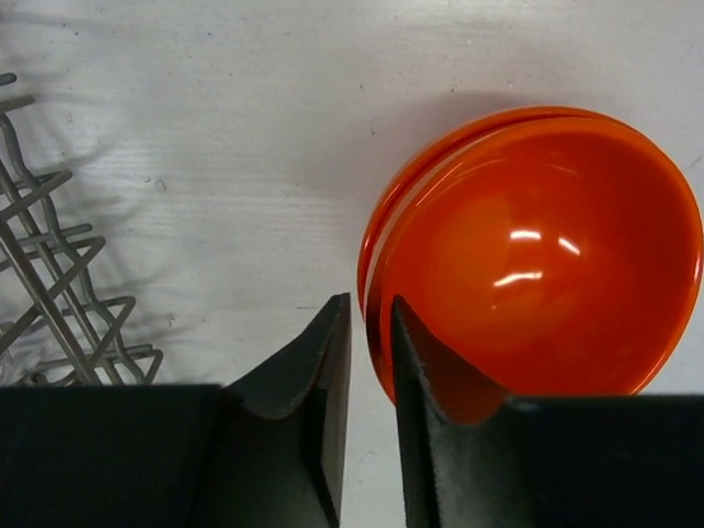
So in this frame, is the gripper off to the left or the right of the dish rack at 18,231?
Answer:
right
Someone wants to drag the orange bowl at 538,235 to the dish rack at 18,231. Do they drag it right or left in the picture?
Answer:
left
